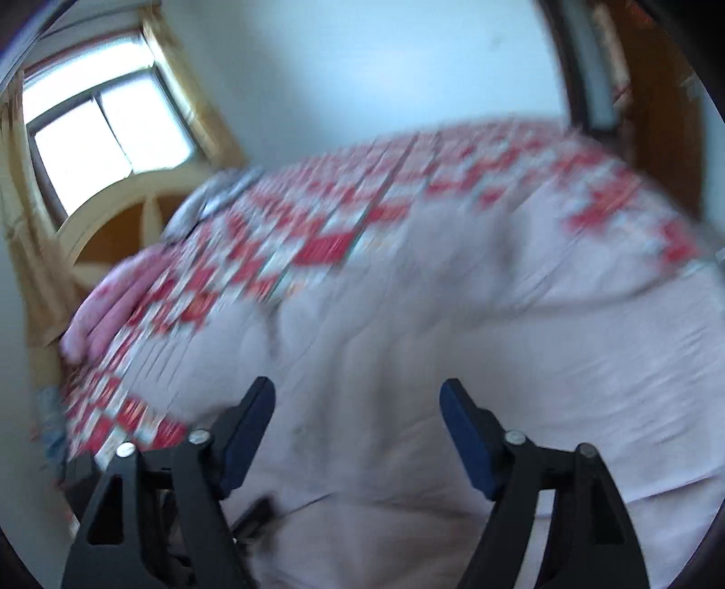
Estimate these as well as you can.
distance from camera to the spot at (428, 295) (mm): 266
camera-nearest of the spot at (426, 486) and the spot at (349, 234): spot at (426, 486)
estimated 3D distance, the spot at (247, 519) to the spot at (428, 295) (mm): 251
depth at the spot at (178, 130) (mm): 1397
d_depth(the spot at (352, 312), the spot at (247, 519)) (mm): 138
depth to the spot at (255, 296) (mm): 425
